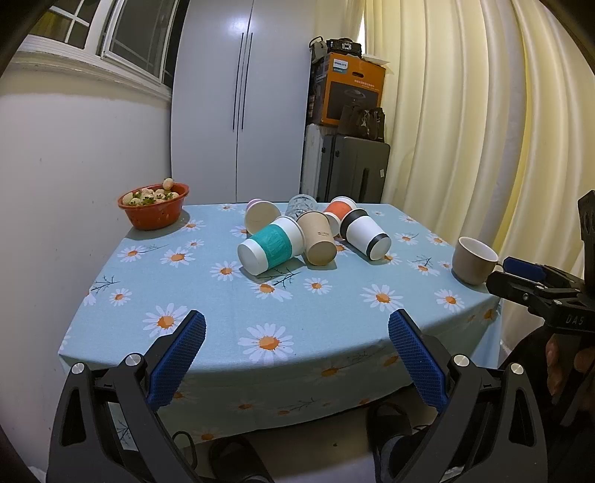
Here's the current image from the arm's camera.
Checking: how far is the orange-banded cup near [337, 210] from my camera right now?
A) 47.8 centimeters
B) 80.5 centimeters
A
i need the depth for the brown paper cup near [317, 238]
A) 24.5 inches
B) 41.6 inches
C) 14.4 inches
C
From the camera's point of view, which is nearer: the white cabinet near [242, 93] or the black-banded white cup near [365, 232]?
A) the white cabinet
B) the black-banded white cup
B
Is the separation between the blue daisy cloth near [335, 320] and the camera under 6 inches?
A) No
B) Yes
A
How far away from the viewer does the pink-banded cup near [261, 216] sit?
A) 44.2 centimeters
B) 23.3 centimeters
A
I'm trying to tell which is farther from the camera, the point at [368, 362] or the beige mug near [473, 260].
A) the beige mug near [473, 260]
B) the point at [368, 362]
A
